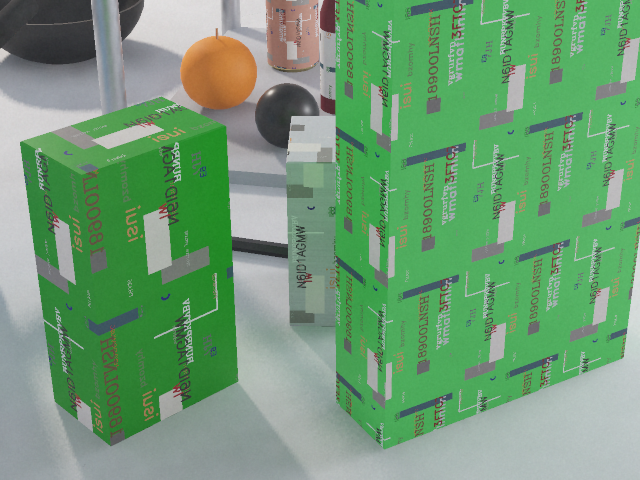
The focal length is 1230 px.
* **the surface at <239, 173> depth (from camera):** 105cm.
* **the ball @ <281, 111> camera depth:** 105cm.
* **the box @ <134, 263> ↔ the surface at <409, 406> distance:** 18cm.
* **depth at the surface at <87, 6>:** 140cm.
